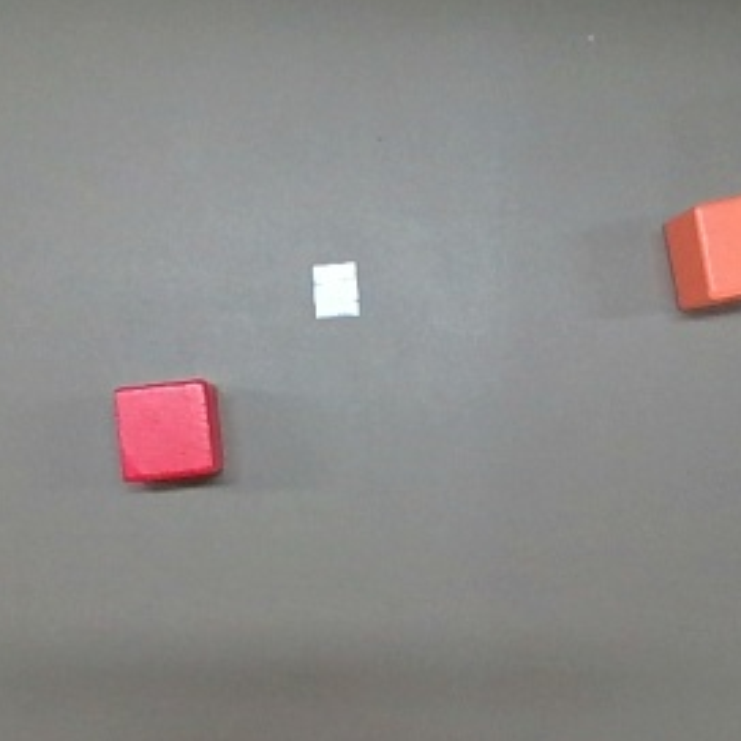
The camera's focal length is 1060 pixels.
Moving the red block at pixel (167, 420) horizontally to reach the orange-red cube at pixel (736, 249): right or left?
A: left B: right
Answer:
B: right
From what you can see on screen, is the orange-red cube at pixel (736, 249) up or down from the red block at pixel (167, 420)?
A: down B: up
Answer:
B: up
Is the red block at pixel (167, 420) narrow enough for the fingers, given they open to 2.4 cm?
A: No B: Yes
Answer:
A: No
